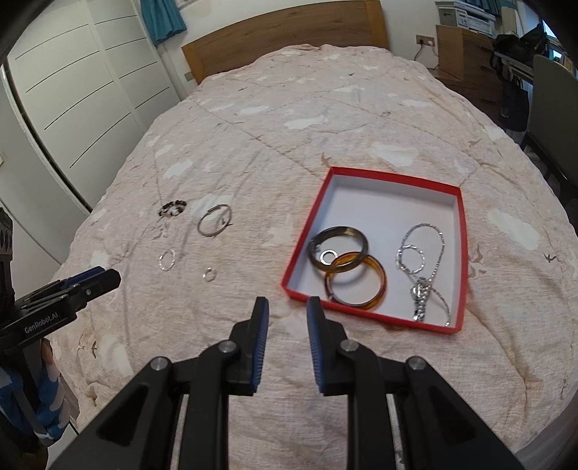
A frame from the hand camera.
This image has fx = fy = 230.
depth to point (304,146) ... 46.2 centimeters
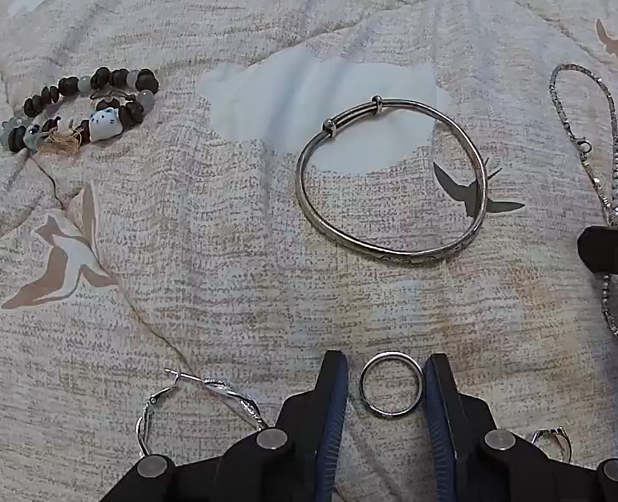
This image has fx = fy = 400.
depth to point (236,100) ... 14.6 centimeters
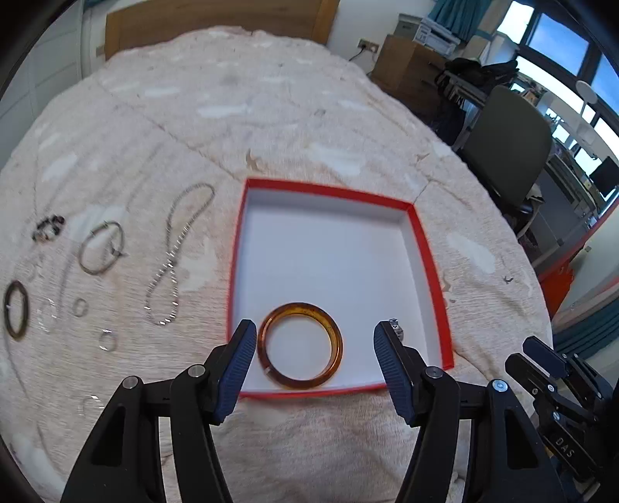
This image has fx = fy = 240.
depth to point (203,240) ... 22.5 centimeters
